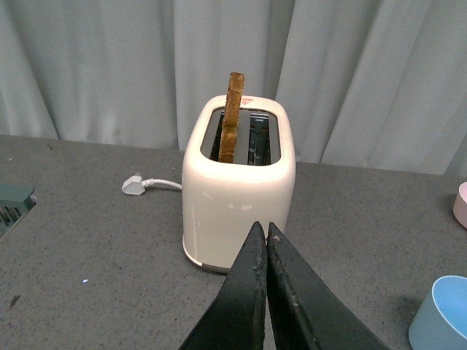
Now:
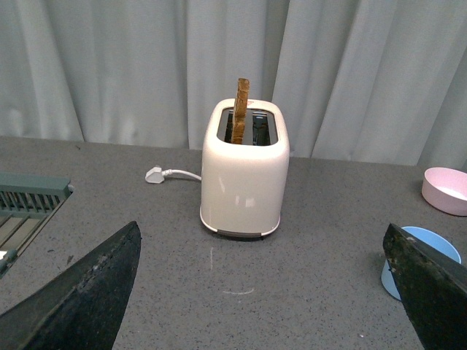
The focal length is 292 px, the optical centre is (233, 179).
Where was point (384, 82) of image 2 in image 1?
[414, 76]
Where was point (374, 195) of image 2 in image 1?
[395, 213]
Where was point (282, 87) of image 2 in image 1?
[289, 80]
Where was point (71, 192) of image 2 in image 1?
[34, 203]
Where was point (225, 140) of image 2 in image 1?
[212, 155]
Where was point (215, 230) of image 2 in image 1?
[200, 263]
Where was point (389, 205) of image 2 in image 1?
[413, 227]
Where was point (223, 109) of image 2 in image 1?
[213, 110]
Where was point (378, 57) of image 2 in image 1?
[410, 45]
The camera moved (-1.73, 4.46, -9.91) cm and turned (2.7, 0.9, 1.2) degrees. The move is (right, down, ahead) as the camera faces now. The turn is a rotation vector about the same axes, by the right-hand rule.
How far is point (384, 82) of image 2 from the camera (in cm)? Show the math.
Match in image 1: (414, 76)
Lens distortion: small
Without the rotation = (414, 76) rotated by (-2.7, -0.9, -1.2) degrees = (403, 89)
Disparity in x = 403 - 384 = 19 px
Pixels from centre = 403 - 233 = 170 px
Depth = (focal length * move right - pixels from centre * move ahead) / disparity = (292 * (-1.73) - 170 * (-9.91)) / 19 = (-505.16 - (-1684.7)) / 19 = 1179.54 / 19 = 62.1 cm
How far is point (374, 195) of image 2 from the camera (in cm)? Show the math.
Match in image 1: (395, 213)
Lens distortion: small
Without the rotation = (395, 213) rotated by (-2.7, -0.9, -1.2) degrees = (391, 223)
Disparity in y = 223 - 195 = 28 px
Pixels from centre = 223 - 179 = 44 px
Depth = (focal length * move down - pixels from centre * move ahead) / disparity = (292 * 4.46 - 44 * (-9.91)) / 28 = (1302.32 - (-436.04)) / 28 = 1738.36 / 28 = 62.1 cm
